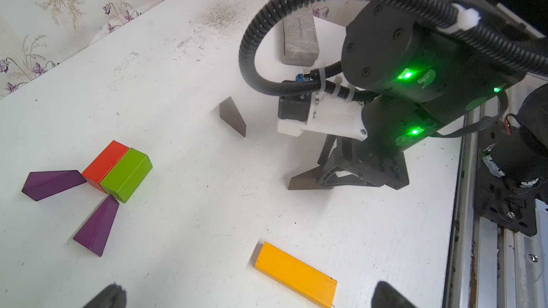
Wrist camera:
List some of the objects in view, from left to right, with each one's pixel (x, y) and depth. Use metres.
purple triangular block: [38, 186], 0.312 m
purple triangular block: [93, 235], 0.281 m
orange rectangular block: [96, 171], 0.324 m
green block: [121, 182], 0.317 m

